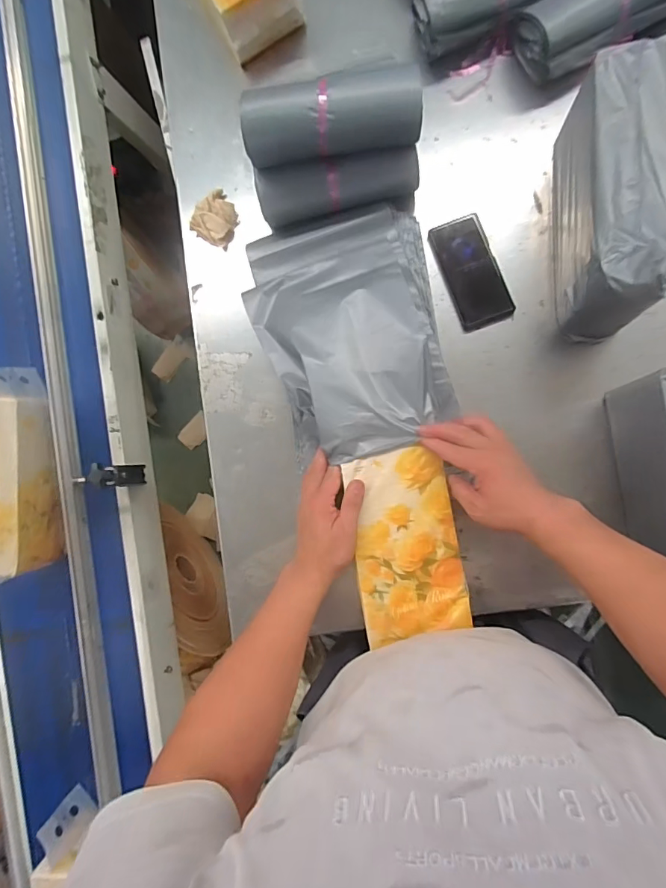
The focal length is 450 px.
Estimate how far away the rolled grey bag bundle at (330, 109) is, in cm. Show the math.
Edge pixels: (241, 130), (423, 101)
Physical size parallel to the image plane ≈ 25.0 cm
Apparent size = √((423 - 241)² + (130 - 101)²) = 184 px
Distance from the camera = focal length · physical size / apparent size = 450 · 25.0 / 184 = 61.1 cm
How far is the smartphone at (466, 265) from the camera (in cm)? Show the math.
Edge pixels: (450, 221), (491, 325)
Physical size parallel to the image plane ≈ 16.4 cm
Apparent size = √((491 - 450)² + (325 - 221)²) = 112 px
Distance from the camera = focal length · physical size / apparent size = 450 · 16.4 / 112 = 65.9 cm
